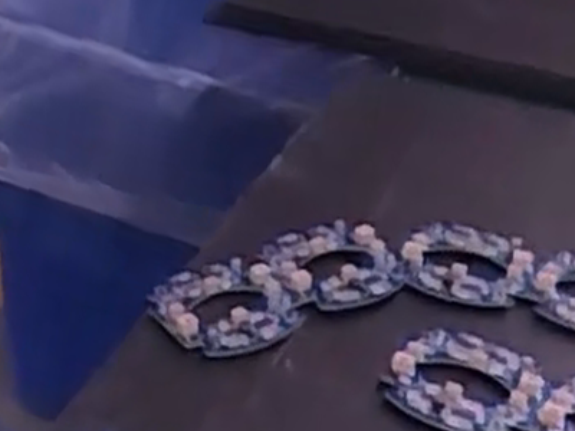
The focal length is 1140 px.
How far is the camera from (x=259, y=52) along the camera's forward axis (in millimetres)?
1423

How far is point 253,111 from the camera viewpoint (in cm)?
112.6

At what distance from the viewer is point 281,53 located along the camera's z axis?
1395 mm

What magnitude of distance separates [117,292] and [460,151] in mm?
657

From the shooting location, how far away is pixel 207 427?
49.9cm

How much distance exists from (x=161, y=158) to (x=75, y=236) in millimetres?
243

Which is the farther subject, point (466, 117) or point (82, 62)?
point (82, 62)

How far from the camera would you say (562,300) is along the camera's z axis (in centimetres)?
56.6

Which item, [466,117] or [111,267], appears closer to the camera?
[466,117]

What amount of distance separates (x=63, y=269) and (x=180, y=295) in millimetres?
861

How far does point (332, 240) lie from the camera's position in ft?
1.92

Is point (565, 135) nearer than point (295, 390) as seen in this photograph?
No

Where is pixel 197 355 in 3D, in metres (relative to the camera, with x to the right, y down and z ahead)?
(-0.041, 0.064, 0.517)

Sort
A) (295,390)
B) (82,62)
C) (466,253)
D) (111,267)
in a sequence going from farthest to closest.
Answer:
(111,267), (82,62), (466,253), (295,390)

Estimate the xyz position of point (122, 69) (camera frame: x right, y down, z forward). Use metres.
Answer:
(-0.164, -0.145, 1.138)

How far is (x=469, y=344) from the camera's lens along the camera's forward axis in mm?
528

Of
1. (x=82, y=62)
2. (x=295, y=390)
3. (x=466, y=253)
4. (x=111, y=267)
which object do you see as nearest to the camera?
(x=295, y=390)

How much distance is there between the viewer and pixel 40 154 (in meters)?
1.16

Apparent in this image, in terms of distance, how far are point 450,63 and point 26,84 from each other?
0.52 m

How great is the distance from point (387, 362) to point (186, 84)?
67.6 cm

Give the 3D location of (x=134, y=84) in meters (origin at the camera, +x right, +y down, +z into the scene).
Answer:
(-0.153, -0.130, 1.136)

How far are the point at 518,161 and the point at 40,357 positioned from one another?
2.838 feet

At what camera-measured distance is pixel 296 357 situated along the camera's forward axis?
517 millimetres
